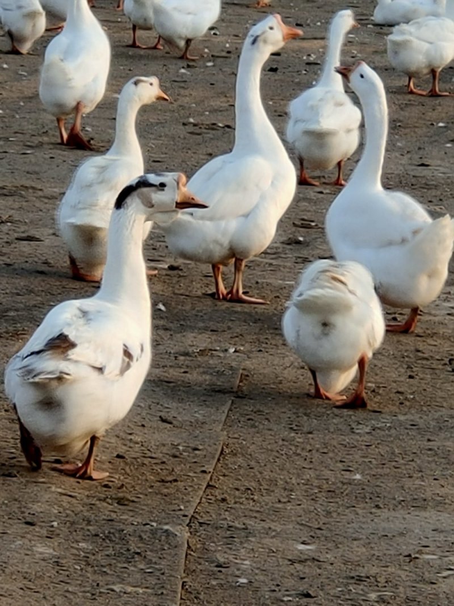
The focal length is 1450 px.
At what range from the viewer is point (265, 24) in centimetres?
964

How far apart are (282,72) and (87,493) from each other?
37.8 ft

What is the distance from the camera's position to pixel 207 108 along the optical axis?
14672mm

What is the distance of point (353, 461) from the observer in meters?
6.30

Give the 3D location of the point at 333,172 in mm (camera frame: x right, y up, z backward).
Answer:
(918, 1124, -12523)

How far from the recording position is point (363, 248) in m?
8.09

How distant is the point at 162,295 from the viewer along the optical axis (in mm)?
8797

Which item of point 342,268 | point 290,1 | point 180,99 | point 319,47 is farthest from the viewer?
point 290,1

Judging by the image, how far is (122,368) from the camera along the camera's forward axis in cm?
565

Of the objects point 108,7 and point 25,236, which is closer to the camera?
point 25,236

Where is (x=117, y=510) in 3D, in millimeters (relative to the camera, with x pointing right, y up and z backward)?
(-418, -794, -5555)

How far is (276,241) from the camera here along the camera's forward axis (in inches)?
402

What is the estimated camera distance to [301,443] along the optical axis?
651cm

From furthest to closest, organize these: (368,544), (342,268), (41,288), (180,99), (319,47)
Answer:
(319,47)
(180,99)
(41,288)
(342,268)
(368,544)

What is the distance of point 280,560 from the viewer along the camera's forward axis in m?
5.21

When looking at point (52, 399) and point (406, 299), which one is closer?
point (52, 399)

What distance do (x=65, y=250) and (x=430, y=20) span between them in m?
7.26

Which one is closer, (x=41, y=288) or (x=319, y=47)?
(x=41, y=288)

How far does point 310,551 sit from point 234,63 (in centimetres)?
1221

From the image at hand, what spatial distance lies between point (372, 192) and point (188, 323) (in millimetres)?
1312

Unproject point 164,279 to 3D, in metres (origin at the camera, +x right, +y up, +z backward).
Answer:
(-0.39, 0.15, -9.18)

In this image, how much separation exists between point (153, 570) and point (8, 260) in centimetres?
465

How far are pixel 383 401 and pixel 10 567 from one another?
2.75 meters
